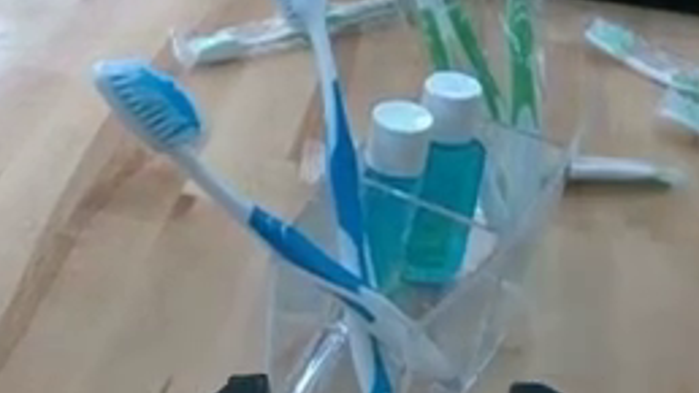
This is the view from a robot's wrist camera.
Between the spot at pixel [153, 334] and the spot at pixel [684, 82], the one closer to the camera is the spot at pixel [153, 334].
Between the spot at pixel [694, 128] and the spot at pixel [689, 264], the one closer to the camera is the spot at pixel [689, 264].
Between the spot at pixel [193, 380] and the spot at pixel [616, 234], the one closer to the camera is the spot at pixel [193, 380].
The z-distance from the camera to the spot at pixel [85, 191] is 42 centimetres.
